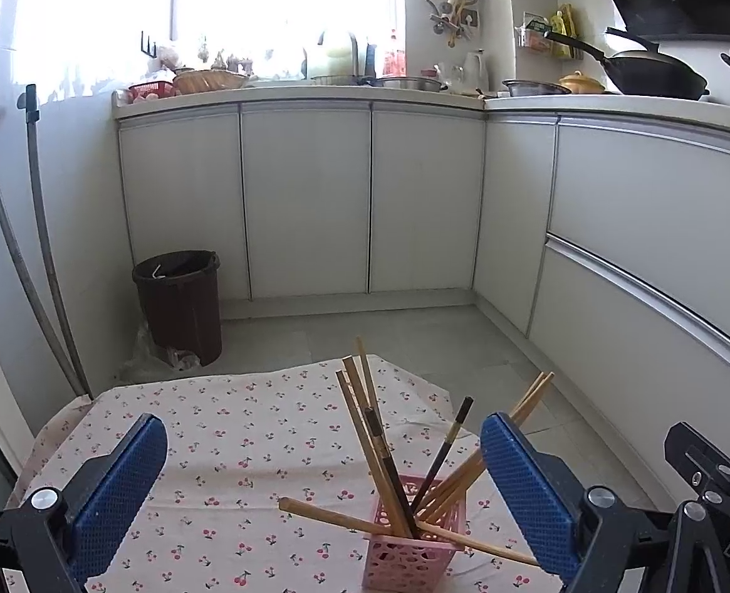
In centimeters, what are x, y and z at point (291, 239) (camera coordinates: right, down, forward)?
(-23.1, -18.1, 120.7)

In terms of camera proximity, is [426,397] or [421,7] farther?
[421,7]

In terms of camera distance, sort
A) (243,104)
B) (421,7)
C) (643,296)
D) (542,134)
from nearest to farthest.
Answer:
(643,296) → (542,134) → (243,104) → (421,7)

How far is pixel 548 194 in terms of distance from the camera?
0.928 metres

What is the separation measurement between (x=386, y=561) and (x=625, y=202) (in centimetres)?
78.6

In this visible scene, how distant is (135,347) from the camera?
97.2 centimetres

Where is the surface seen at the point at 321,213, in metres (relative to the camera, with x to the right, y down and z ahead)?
(-0.135, -0.261, 1.192)

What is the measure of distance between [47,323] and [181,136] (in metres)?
0.746

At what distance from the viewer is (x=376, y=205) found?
4.008 feet

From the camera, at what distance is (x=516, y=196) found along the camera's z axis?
1078 millimetres

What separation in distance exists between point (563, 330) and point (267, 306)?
0.931 metres

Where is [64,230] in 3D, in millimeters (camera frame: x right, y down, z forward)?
(-677, -161, 678)

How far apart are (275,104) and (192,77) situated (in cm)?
31.8

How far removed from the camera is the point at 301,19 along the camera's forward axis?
142.1 centimetres

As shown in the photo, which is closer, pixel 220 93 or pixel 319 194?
pixel 220 93

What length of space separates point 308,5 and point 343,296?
1355mm

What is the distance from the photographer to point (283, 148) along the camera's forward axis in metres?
1.085

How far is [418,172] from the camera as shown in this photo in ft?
3.948

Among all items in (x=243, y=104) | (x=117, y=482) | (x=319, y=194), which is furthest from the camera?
(x=319, y=194)

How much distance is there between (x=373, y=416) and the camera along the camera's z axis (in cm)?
25.5

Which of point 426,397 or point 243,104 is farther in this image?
point 243,104

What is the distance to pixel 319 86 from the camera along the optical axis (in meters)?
1.024

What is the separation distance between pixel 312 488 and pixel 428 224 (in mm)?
1037
